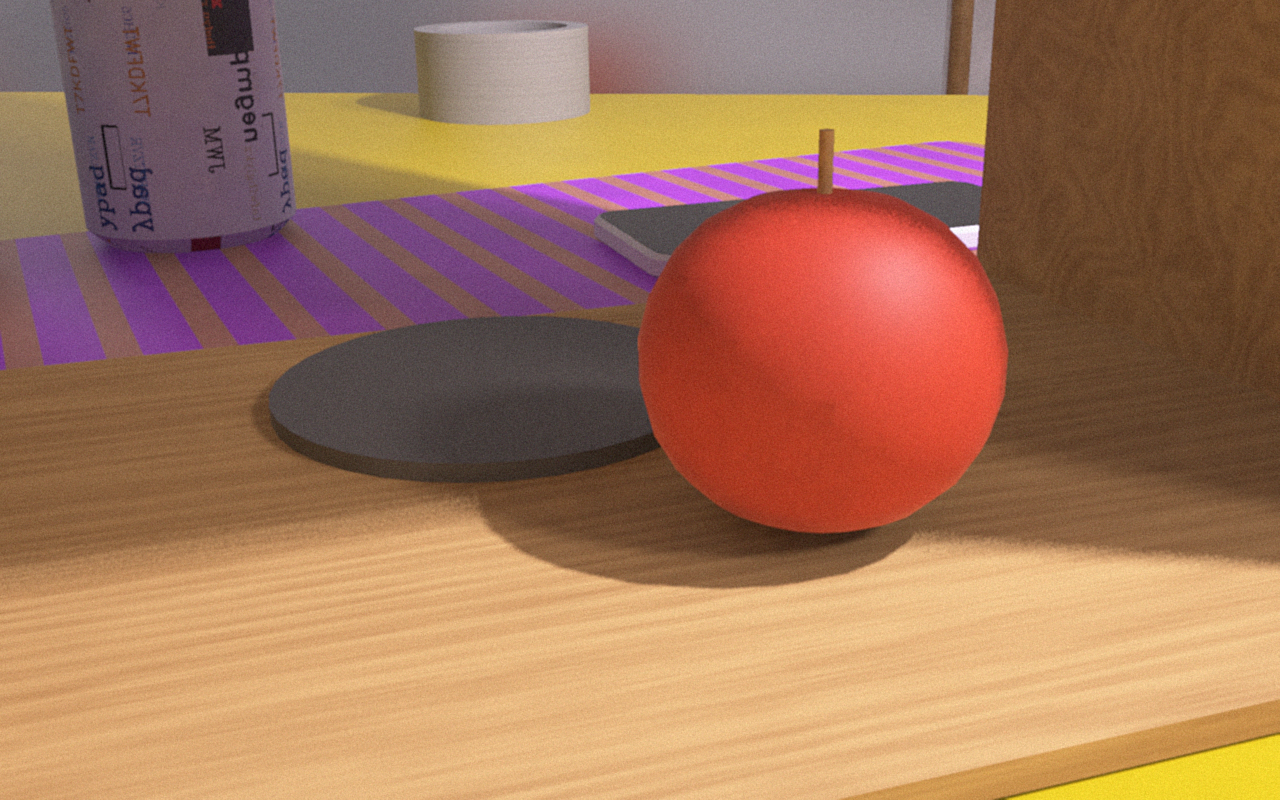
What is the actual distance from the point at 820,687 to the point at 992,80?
0.243 meters

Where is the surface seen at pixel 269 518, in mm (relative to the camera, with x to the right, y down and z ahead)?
(-66, 21, 236)

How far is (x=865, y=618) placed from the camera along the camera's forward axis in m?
0.199

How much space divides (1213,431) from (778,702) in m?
0.137

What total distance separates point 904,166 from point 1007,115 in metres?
0.215

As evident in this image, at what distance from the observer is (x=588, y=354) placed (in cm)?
30.8

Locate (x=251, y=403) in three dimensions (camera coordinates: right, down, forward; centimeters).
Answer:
(-8.6, 0.1, 29.2)

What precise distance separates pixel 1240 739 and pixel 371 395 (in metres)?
0.181

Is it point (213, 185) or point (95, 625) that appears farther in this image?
point (213, 185)

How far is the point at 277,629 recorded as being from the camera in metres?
0.199

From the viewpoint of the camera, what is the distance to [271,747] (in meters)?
0.170

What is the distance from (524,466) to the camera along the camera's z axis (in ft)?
0.817

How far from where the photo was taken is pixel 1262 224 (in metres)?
0.283

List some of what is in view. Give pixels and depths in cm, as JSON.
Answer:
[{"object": "coaster", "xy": [469, 400], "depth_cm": 28.0}]

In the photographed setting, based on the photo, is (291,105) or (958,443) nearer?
(958,443)

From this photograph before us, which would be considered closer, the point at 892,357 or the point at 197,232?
the point at 892,357

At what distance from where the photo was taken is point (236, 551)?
8.79 inches

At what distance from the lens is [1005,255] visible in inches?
14.85
